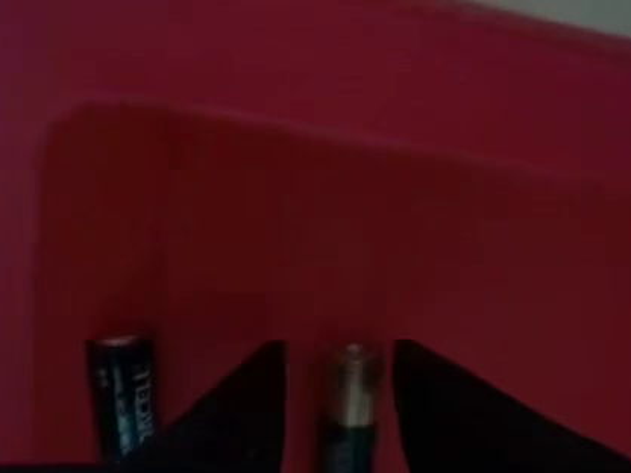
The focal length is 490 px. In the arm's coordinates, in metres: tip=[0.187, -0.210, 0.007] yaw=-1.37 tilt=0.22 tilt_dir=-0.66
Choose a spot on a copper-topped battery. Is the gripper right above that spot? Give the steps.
Copper-topped battery: pixel (345, 432)
Where the gripper would land: (326, 345)
Offset right in the picture: about 0.003 m
Offset up in the picture: about -0.020 m
Picture right, in the arm's axes = (cos(yaw), sin(yaw)) = (cos(-1.37), sin(-1.37)) = (0.199, -0.980)
Picture up, in the arm's axes = (-sin(yaw), cos(yaw)) = (0.980, 0.199)
Move = offset right * picture right + offset up * picture up = 0.003 * (0.199, -0.980) + (-0.020) * (0.980, 0.199) = (-0.019, -0.007) m
Goal = tip + move = (0.187, -0.210) + (-0.019, -0.007) = (0.168, -0.217) m
Length of the move = sqrt((-0.019)^2 + (-0.007)^2) = 0.02025 m
Lined up (within 0.02 m)? 0.02025 >= 0.02, so no
